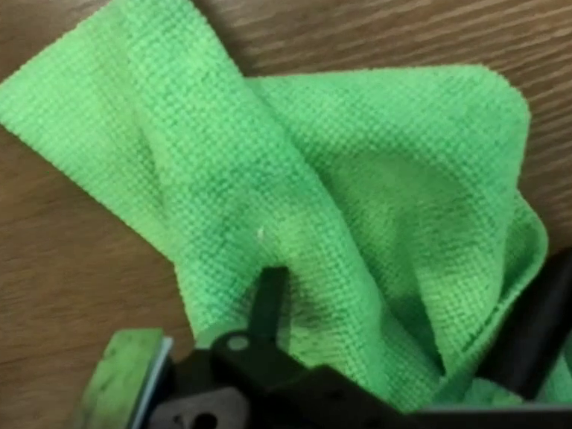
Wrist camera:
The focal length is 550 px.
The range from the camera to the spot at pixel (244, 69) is 16.6 cm.
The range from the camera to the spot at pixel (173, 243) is 15.5 cm.
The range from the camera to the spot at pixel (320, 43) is 16.2 cm.
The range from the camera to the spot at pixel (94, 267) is 19.0 cm.
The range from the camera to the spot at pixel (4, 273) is 19.5 cm.
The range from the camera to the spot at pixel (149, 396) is 10.0 cm.
